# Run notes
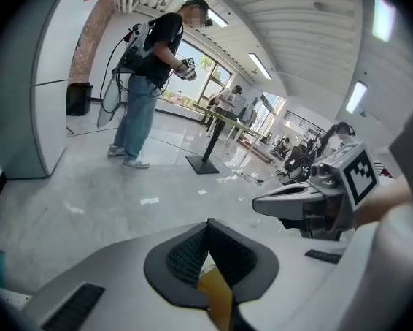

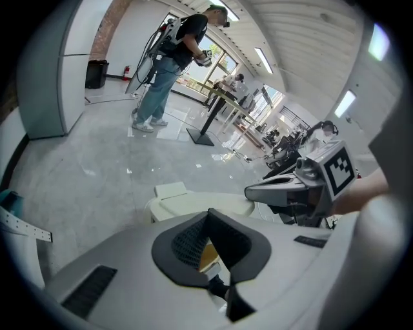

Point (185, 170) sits 3.0 feet from the camera.
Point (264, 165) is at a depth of 8.3 feet.
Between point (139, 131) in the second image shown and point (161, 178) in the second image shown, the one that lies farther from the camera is point (139, 131) in the second image shown.
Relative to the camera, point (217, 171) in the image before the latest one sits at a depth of 5.1 feet.
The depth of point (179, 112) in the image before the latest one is 11.8 feet.
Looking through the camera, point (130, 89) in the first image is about 2.0 feet away.
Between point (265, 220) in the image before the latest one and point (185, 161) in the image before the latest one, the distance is 4.0 feet.
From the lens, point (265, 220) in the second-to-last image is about 3.7 feet away.
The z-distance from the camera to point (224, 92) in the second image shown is 3.5 feet.
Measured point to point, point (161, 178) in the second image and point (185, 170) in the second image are 0.8 feet apart.
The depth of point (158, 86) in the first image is 2.2 feet.
